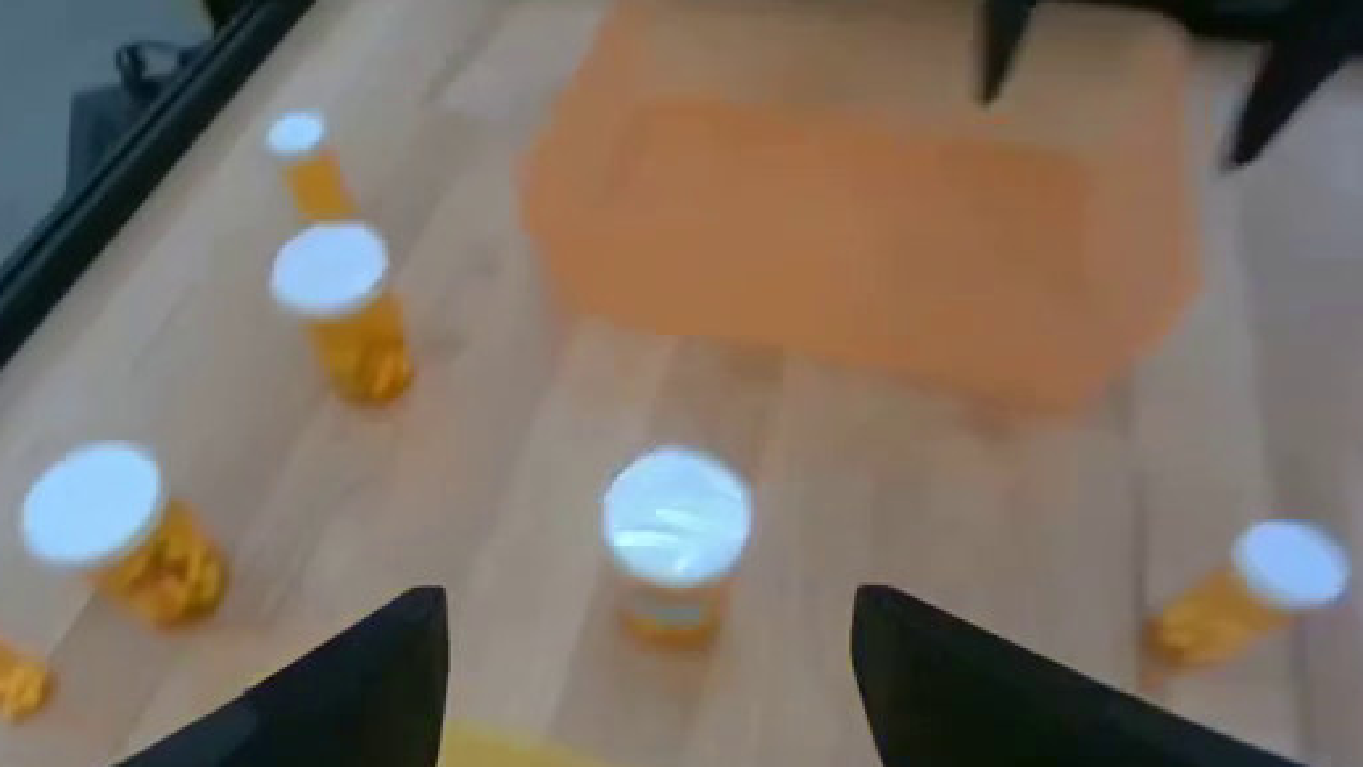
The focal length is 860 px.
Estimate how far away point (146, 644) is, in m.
0.32
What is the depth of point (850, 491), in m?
0.33
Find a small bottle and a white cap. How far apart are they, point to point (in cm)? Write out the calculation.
Small bottle: pixel (112, 528), depth ≈ 26.7 cm
White cap: pixel (673, 507), depth ≈ 25.8 cm
Offset across the image ≈ 17.5 cm
Depth offset = 26.7 − 25.8 = 0.9 cm
Total distance = √(offset across the image² + depth offset²) = √(17.5² + 0.9²) = 17.5 cm
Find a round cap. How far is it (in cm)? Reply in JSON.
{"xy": [1290, 560], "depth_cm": 24.2}
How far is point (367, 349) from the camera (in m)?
0.34
